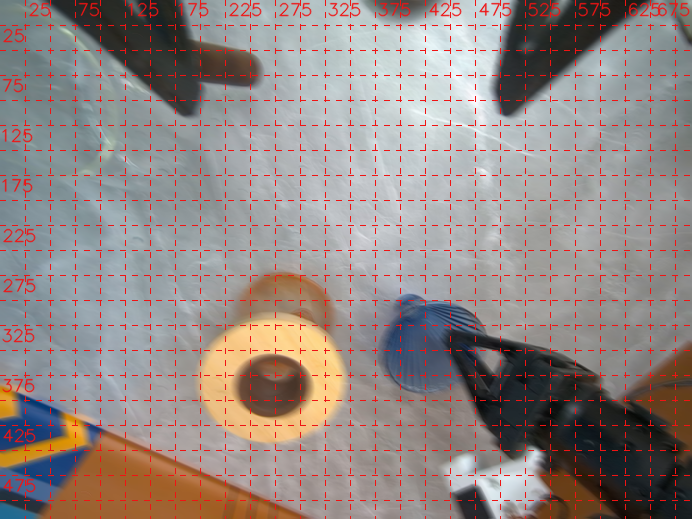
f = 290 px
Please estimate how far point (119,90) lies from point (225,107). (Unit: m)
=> Best guess: 0.087 m.
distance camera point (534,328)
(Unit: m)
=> Roughly 0.370 m.
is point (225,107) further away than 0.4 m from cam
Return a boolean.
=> false
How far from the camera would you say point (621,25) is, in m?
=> Point (621,25) sits about 0.270 m away.
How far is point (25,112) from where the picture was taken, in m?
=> Point (25,112) sits about 0.251 m away.
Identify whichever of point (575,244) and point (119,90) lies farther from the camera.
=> Point (575,244) is the more distant one.
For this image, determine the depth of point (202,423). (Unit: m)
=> Somewhere near 0.376 m.
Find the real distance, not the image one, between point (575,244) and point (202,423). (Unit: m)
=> It's about 0.502 m.
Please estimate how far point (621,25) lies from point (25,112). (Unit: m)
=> It's about 0.528 m.
